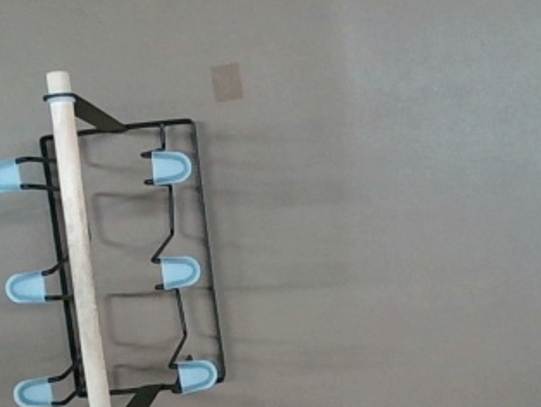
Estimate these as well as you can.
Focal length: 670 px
If I'm looking through this camera, how far away is the spot at pixel (428, 181)?
58.0cm

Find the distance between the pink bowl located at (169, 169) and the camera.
not found

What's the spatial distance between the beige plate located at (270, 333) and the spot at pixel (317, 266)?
beige plate not visible

Point to the holder.
(133, 273)

What's the camera depth reading for the spot at pixel (16, 266)?
57.5cm

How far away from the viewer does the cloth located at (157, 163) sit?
cloth not found

